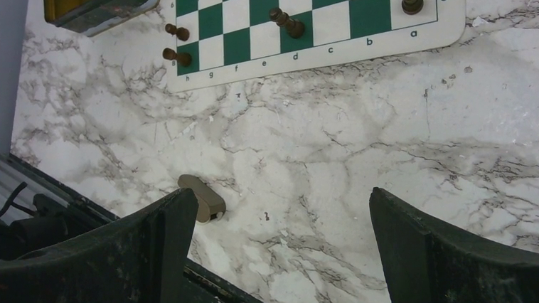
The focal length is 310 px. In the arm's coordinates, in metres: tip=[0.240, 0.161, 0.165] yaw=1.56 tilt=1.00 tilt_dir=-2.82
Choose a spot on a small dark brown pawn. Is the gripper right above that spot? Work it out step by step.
Small dark brown pawn: pixel (413, 3)
Going straight down, the gripper lands at: (363, 181)
Offset right in the image ≈ 0.050 m
Offset up in the image ≈ 0.145 m
Image right, in the arm's axes = (cos(yaw), sin(yaw)) = (cos(1.56), sin(1.56)) = (0.011, 1.000)
Image up, in the arm's axes = (-sin(yaw), cos(yaw)) = (-1.000, 0.011)
Move = offset right · image right + offset up · image up = 0.050 · (0.011, 1.000) + 0.145 · (-1.000, 0.011) = (-0.144, 0.052) m
New position = tip + move = (0.240, 0.161) + (-0.144, 0.052) = (0.096, 0.213) m
Distance to move = √((-0.144)² + 0.052²) = 0.153 m
Lined up (within 0.02 m)? 0.153 ≥ 0.02, so no
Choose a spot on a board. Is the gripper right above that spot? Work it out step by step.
Board: pixel (360, 28)
Going straight down, the gripper lands at: (363, 181)
Offset right in the image ≈ 0.003 m
Offset up in the image ≈ 0.139 m
Image right, in the arm's axes = (cos(yaw), sin(yaw)) = (cos(1.56), sin(1.56)) = (0.011, 1.000)
Image up, in the arm's axes = (-sin(yaw), cos(yaw)) = (-1.000, 0.011)
Move = offset right · image right + offset up · image up = 0.003 · (0.011, 1.000) + 0.139 · (-1.000, 0.011) = (-0.139, 0.005) m
New position = tip + move = (0.240, 0.161) + (-0.139, 0.005) = (0.101, 0.166) m
Distance to move = √((-0.139)² + 0.005²) = 0.139 m
Lined up (within 0.02 m)? 0.139 ≥ 0.02, so no
